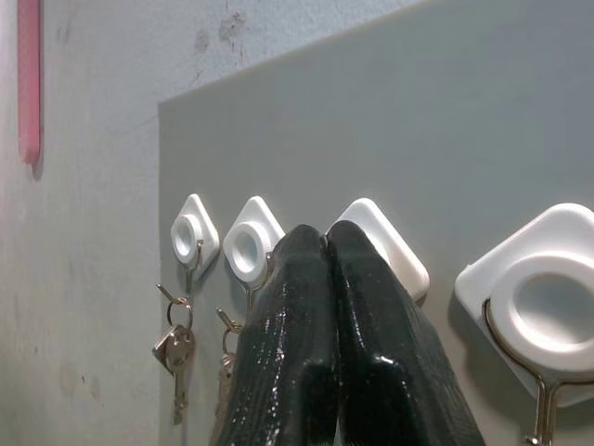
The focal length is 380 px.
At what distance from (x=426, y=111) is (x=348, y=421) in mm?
96

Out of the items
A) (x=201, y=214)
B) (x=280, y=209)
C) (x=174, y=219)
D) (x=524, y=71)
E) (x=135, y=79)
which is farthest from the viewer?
(x=135, y=79)

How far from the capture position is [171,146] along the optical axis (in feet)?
0.81

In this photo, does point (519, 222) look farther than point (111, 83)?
No

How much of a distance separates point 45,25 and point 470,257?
58.5cm

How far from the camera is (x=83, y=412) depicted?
411 mm

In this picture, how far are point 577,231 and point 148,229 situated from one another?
259 millimetres

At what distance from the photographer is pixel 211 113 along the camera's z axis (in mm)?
212

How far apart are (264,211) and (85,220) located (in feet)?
0.97

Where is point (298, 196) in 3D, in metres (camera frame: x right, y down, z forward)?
(0.001, -0.009, 0.161)

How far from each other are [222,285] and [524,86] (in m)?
0.16

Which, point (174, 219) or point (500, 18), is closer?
point (500, 18)

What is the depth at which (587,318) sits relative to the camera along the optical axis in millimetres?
87

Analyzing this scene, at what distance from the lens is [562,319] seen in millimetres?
91

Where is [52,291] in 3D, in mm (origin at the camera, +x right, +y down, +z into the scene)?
(-325, 97, 495)

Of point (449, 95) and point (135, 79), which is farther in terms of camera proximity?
point (135, 79)

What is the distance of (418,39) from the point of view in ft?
0.40

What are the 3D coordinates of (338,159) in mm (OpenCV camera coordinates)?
(16, -23, 145)

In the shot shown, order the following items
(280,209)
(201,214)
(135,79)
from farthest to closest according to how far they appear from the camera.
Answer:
(135,79) > (201,214) > (280,209)

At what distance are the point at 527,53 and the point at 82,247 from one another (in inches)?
16.81

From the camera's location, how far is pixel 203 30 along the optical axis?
22.1 centimetres

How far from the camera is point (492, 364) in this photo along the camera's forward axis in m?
0.11

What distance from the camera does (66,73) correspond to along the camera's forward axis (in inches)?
16.48
